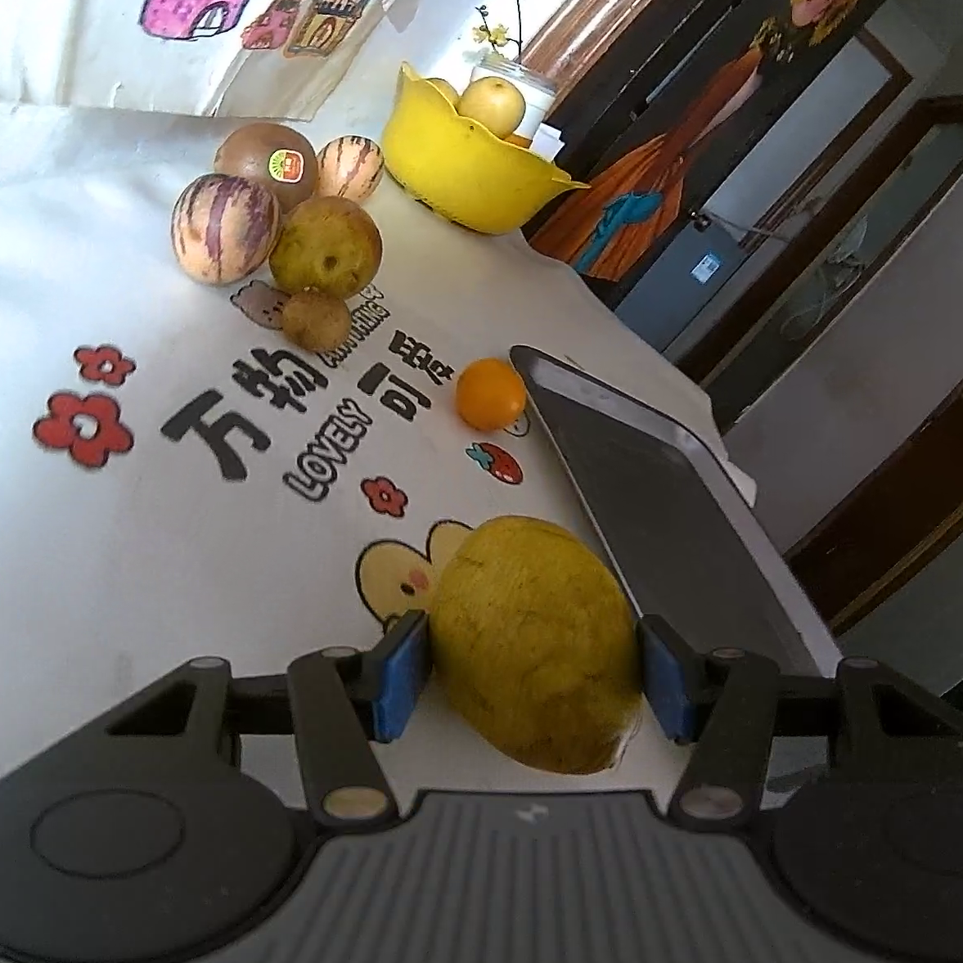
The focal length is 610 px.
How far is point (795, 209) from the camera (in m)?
2.21
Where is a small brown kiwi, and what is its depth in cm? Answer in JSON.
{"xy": [316, 320], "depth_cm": 22.5}
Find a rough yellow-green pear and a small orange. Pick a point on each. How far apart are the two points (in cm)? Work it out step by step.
Rough yellow-green pear: at (537, 641), depth ≈ 13.0 cm
Small orange: at (492, 393), depth ≈ 27.3 cm
Gap in the image plane ≈ 7.7 cm
Depth gap = 27.3 − 13.0 = 14.3 cm
Straight-line distance = √(gap in the image plane² + depth gap²) = √(7.7² + 14.3²) = 16.2 cm
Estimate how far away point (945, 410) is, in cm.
93.6
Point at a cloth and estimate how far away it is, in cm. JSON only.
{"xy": [38, 551], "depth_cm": 10.5}
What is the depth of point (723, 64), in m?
0.89
